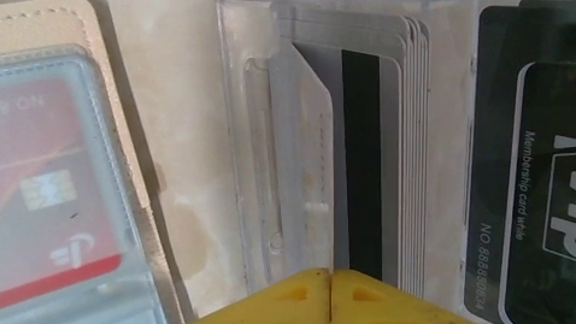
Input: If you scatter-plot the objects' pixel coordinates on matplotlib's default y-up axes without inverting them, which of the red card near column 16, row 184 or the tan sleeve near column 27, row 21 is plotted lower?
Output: the tan sleeve
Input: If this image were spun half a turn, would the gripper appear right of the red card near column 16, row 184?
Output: no
